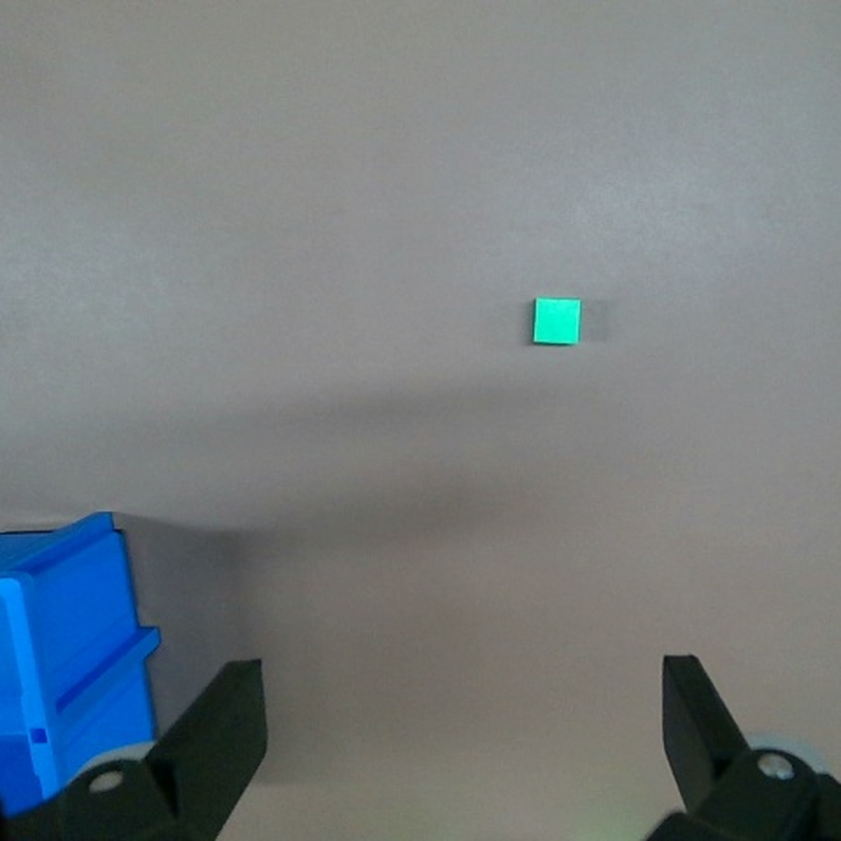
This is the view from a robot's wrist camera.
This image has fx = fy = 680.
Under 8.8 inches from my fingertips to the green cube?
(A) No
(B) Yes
(A) No

